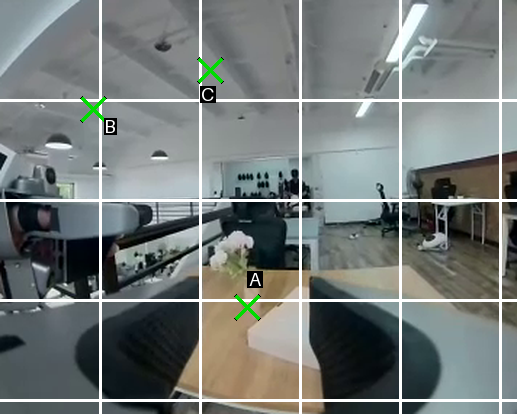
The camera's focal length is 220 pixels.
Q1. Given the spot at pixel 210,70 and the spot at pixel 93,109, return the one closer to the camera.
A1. spot at pixel 210,70

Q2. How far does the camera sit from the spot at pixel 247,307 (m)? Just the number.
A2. 0.78

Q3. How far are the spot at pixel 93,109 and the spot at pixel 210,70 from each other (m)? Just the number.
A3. 3.39

